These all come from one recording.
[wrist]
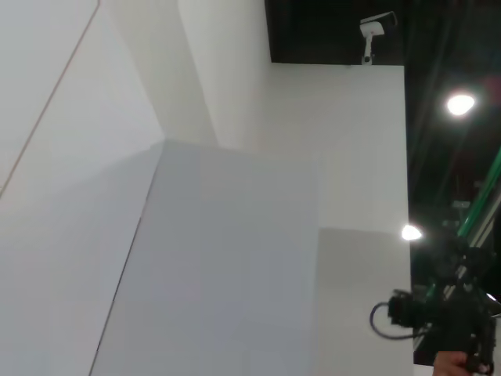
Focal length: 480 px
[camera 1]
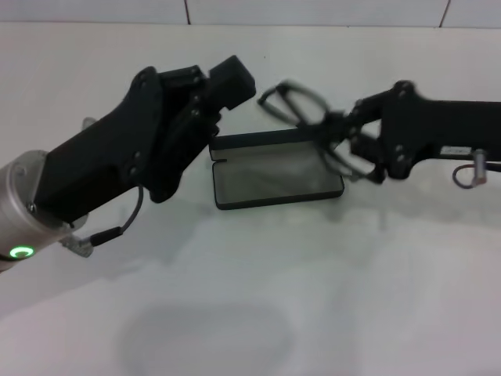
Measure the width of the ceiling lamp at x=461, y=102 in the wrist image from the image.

About 0.20 metres, judging by the image.

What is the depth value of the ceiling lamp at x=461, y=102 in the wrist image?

Looks like 3.61 metres.

